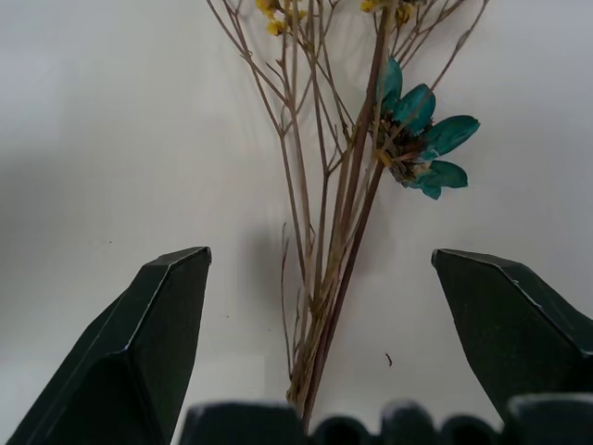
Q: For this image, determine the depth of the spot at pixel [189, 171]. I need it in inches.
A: Roughly 5.6 inches.
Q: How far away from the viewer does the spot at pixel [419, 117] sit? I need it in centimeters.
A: That's 12.4 centimeters.
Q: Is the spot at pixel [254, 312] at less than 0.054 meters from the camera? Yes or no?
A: no
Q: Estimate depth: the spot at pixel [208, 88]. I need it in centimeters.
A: I'd estimate 15.0 centimeters.
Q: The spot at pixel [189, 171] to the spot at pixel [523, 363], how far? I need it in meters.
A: Roughly 0.121 meters in a straight line.
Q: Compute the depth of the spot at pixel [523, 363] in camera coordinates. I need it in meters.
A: I'd say 0.069 meters.
